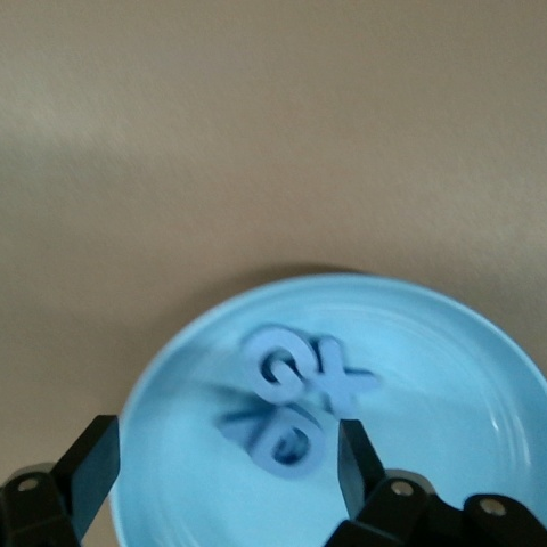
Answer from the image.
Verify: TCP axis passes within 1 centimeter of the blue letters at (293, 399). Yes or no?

No

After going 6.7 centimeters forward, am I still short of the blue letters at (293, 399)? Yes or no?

No

